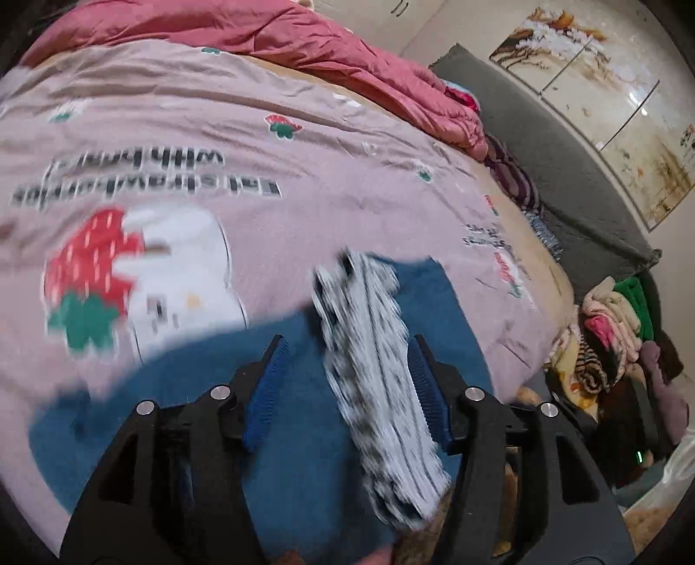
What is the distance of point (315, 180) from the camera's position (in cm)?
28.7

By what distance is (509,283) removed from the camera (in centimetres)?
42.2

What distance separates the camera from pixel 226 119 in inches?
9.90

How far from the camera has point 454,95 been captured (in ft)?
4.218

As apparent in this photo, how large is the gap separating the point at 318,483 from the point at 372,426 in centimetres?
5.0

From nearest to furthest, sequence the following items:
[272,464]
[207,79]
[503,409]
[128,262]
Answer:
[503,409] < [272,464] < [128,262] < [207,79]

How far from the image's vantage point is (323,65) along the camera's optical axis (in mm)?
565

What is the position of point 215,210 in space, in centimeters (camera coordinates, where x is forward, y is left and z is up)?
(19.4, 10.7, 5.4)

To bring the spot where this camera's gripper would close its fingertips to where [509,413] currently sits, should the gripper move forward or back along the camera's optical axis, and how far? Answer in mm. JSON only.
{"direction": "back", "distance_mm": 66}

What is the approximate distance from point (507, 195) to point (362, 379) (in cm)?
124.9

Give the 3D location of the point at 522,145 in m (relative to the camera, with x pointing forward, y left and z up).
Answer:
(1.237, -1.082, 0.810)

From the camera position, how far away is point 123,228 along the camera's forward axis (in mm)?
142

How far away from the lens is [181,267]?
15.7 centimetres

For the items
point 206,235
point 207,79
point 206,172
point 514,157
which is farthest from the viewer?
point 514,157

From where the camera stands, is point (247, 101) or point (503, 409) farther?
point (247, 101)

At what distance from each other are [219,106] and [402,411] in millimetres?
377

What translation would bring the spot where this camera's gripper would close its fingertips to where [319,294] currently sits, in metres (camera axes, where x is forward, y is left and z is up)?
(0.054, 0.019, 0.023)

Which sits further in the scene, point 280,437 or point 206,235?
point 206,235

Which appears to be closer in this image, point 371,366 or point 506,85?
point 371,366

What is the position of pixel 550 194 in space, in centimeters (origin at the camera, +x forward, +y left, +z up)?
(114.4, -115.6, 47.0)

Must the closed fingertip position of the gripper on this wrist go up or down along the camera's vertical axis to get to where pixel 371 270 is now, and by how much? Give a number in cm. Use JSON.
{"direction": "up", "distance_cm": 4.0}

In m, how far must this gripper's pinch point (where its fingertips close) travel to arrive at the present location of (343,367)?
0.040

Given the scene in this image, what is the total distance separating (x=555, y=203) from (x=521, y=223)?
0.554 metres

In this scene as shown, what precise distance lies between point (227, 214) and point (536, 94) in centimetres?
219.0

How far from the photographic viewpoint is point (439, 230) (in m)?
0.400

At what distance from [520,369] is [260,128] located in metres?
0.503

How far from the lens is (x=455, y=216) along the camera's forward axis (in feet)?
1.519
